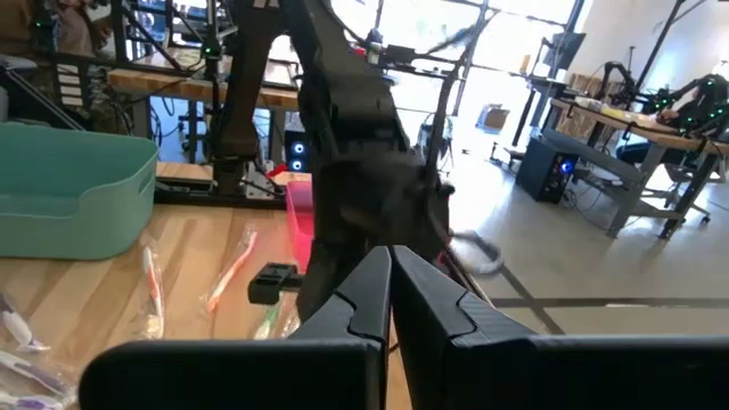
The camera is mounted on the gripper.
Of the spot at pixel (643, 177) and the spot at pixel (492, 289), which one is farther from the camera?
a. the spot at pixel (643, 177) b. the spot at pixel (492, 289)
a.
Has the spot at pixel (490, 120) got more than 8 m of space between it and the camera?
a. Yes b. No
b.
What distance separates the spot at pixel (447, 358) from the camera?
a. 0.04 m b. 0.12 m c. 0.09 m d. 0.06 m
d.
